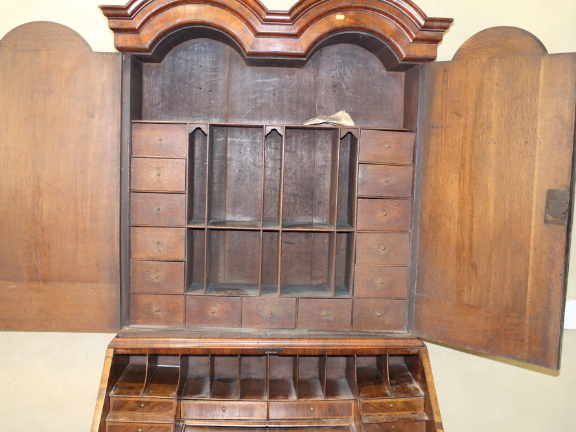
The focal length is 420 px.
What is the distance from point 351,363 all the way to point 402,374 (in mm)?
277

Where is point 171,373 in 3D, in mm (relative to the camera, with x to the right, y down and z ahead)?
(-576, 777, 2085)

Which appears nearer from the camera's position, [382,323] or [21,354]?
[382,323]

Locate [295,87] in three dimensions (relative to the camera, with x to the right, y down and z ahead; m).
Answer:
(0.04, -0.65, 2.15)

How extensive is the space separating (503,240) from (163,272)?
1449mm

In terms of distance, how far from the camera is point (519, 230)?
1676 mm

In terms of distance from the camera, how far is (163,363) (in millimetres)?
2187

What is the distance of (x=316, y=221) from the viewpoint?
2.22 metres

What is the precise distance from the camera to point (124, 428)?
179 centimetres

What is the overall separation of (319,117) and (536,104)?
88 centimetres

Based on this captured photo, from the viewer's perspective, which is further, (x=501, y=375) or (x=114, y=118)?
(x=501, y=375)

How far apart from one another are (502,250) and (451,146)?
0.48m

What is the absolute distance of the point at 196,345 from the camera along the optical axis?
1.87 m

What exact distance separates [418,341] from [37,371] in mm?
2094

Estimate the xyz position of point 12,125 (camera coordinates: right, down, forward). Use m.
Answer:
(-1.17, -0.38, 1.78)

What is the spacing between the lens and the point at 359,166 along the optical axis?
6.33 feet

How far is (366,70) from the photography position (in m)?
2.15

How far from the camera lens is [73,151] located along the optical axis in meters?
1.80

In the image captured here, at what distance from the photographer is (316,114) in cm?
217

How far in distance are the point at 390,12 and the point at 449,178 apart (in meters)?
0.75

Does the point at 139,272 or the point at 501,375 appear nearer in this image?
the point at 139,272
